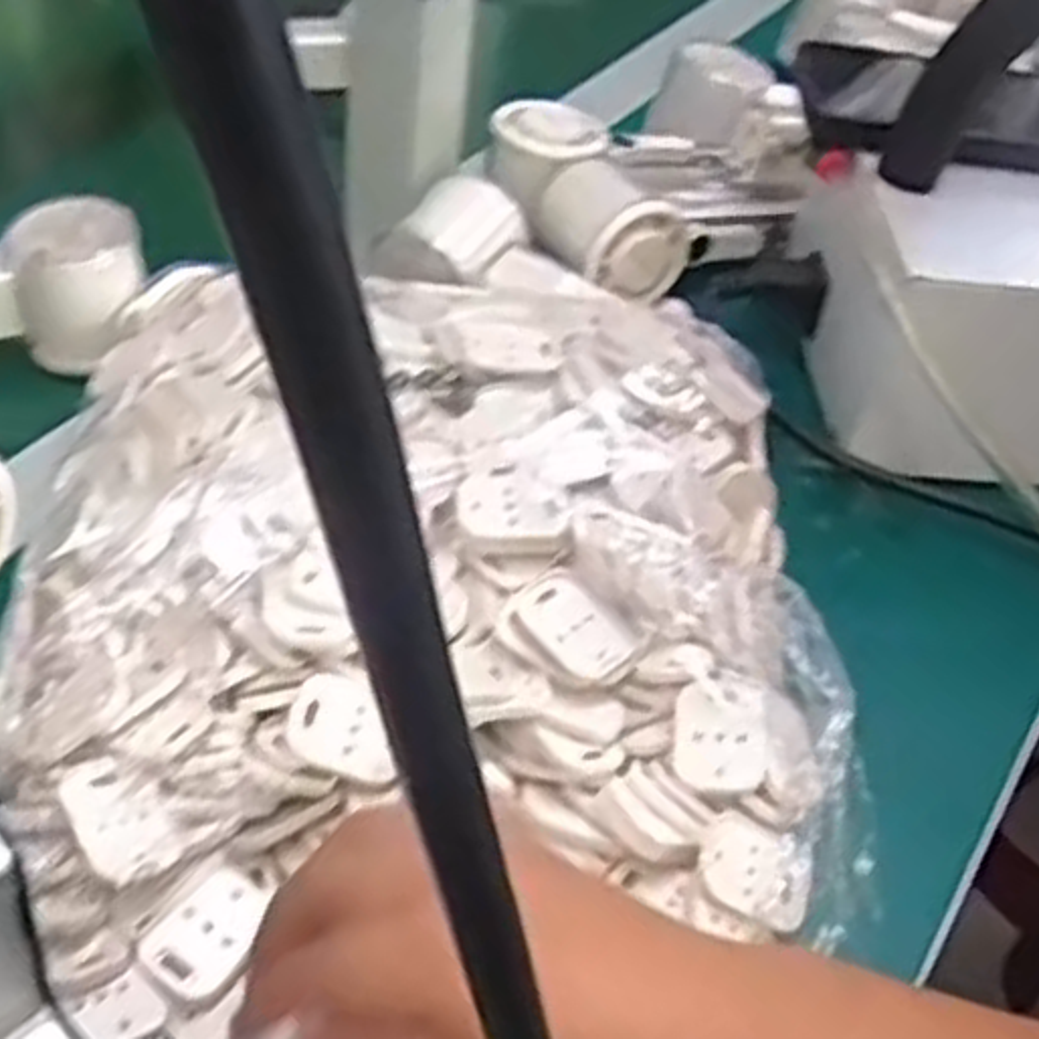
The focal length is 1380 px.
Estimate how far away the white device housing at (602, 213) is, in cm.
67.1
